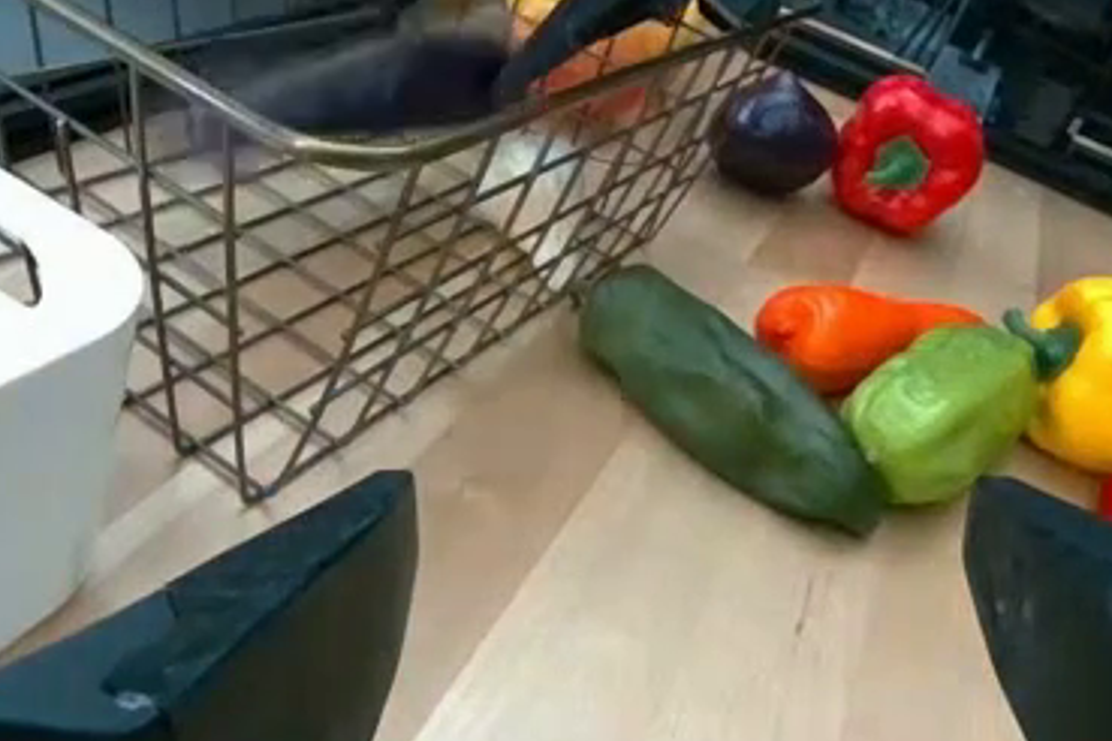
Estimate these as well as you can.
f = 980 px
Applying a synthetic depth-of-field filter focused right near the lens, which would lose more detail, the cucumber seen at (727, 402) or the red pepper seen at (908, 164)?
the red pepper

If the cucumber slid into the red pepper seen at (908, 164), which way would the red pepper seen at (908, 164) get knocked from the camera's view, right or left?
right

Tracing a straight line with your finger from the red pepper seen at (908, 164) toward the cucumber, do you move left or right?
left

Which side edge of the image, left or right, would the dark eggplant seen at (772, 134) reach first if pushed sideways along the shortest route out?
right

